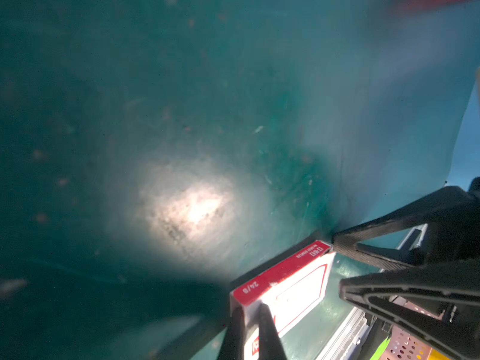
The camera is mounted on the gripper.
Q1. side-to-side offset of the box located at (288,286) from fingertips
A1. 0.020 meters to the right.

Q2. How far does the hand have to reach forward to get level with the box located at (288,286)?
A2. About 0.009 meters.

